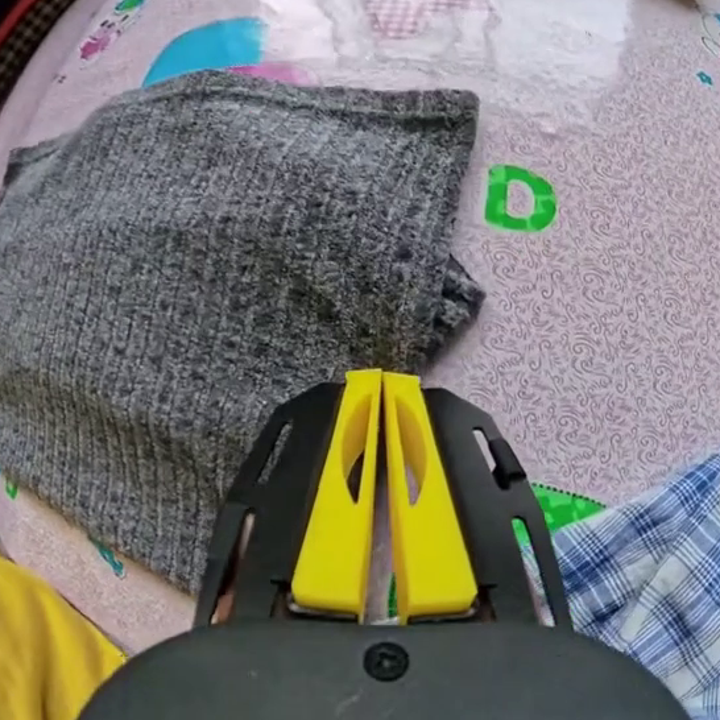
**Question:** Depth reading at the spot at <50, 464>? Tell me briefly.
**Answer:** Along the camera's viewing axis, the spot at <50, 464> is 10.7 in out.

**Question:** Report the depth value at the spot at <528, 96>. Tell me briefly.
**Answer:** From the lens, the spot at <528, 96> is about 8.1 in away.

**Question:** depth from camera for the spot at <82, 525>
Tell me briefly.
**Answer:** The spot at <82, 525> is at a depth of 10.3 in.

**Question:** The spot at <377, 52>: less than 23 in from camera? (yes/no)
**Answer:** Yes

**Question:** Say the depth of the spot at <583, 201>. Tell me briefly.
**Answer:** Measured from the camera, the spot at <583, 201> is 7.7 in away.

